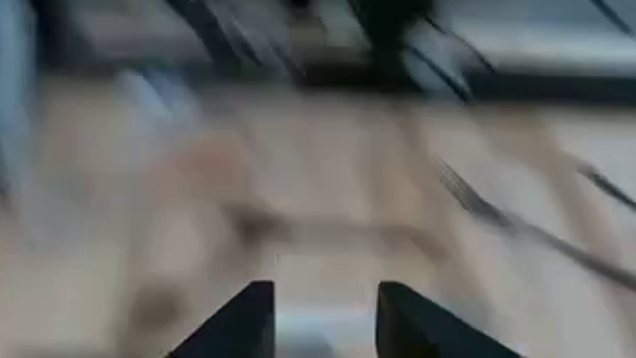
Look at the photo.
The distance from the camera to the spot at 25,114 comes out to 55 cm.
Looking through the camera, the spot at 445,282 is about 48 cm away.
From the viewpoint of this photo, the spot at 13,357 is 38 cm away.
